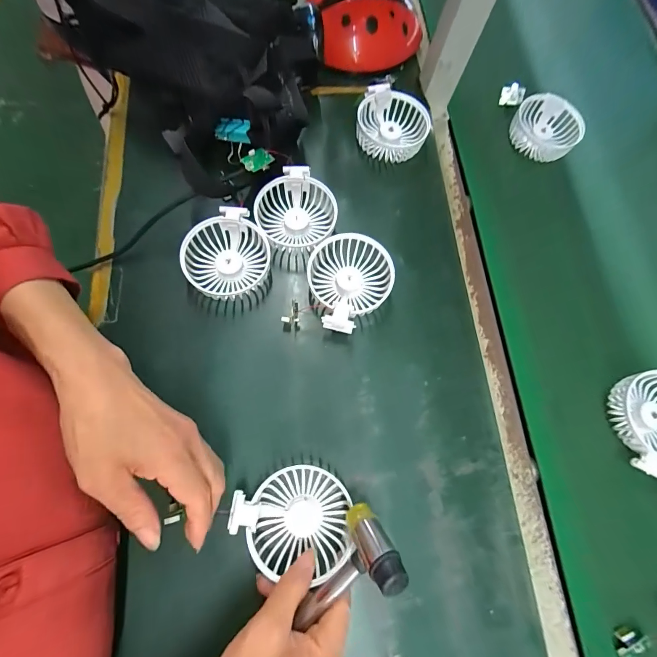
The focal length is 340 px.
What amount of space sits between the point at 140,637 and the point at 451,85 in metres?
0.665

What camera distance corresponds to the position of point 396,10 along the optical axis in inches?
16.79

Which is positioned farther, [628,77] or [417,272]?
[628,77]

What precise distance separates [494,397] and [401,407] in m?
0.103

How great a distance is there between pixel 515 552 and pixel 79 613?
34.7cm

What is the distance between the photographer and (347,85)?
0.457 m

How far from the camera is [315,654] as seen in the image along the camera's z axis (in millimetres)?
214

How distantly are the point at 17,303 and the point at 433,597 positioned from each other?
1.344ft

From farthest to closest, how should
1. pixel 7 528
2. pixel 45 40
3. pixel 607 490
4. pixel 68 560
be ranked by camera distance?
pixel 45 40 > pixel 607 490 > pixel 68 560 > pixel 7 528

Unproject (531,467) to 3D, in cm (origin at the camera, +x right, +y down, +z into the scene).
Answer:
(20.5, 14.1, 34.1)

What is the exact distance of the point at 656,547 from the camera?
1.079 ft

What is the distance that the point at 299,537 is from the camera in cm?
29.8

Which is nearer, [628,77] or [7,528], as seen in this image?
[7,528]

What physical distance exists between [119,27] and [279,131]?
0.196 meters

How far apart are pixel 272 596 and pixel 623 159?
2.522ft

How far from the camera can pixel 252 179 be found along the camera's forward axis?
0.395 meters

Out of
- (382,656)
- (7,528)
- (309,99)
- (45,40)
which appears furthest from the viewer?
(45,40)

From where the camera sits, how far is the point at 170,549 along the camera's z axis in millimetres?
311

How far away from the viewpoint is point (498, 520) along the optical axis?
31.7 cm

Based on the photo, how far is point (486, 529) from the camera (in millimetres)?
314

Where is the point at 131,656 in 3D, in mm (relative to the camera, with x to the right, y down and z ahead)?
(-161, 268, 275)

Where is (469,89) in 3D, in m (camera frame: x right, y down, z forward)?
(0.185, -0.315, 0.445)

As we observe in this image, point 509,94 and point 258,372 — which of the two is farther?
point 509,94
